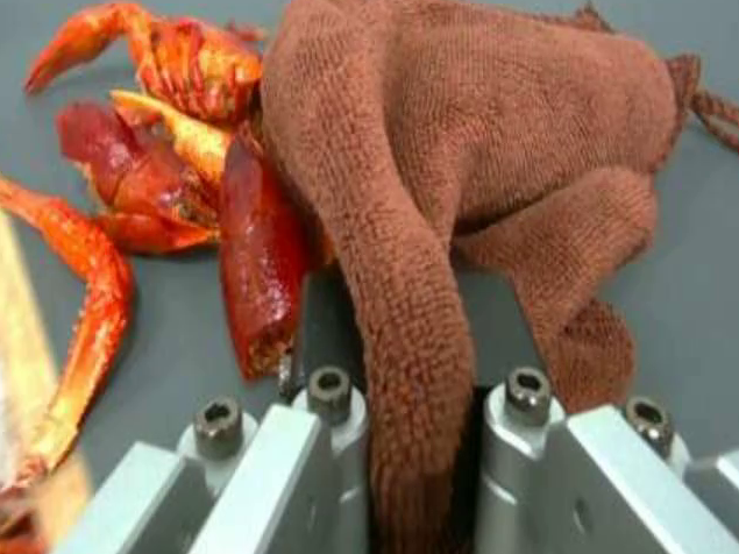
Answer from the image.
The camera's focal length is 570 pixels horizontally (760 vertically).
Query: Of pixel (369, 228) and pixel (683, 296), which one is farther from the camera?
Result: pixel (683, 296)
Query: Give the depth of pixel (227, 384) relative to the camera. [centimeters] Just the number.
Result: 13.4
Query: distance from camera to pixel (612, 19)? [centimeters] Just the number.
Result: 25.6
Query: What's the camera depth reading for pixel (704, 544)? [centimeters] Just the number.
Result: 6.3
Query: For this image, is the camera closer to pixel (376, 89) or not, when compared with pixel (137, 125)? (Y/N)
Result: Y
